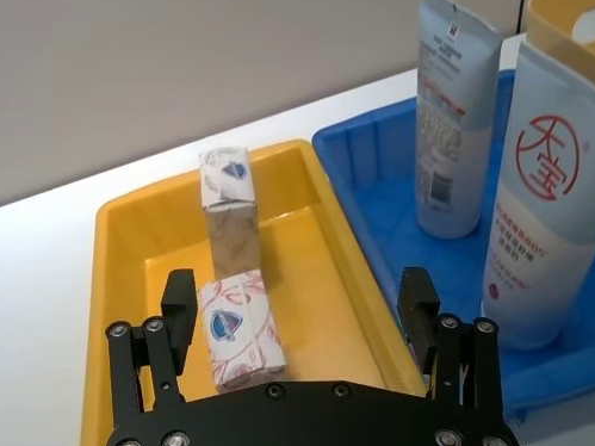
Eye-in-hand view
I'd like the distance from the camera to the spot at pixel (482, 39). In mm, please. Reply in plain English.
Maybe 234 mm.
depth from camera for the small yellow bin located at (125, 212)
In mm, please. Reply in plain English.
That's 374 mm.
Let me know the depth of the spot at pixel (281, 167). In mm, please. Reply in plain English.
Looks like 385 mm.
